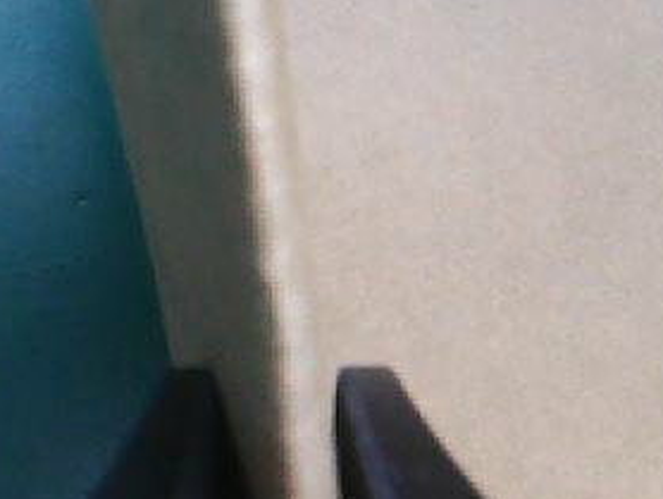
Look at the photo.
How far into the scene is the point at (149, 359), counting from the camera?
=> Somewhere near 24.7 cm.
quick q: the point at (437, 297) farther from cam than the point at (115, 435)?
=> No.
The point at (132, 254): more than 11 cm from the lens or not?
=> Yes.
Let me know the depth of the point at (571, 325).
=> 19.7 cm from the camera.
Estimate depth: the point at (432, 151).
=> Maybe 17.8 cm.
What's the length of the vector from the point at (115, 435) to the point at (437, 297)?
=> About 9.1 cm, straight-line.
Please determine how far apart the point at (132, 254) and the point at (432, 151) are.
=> roughly 9.0 cm
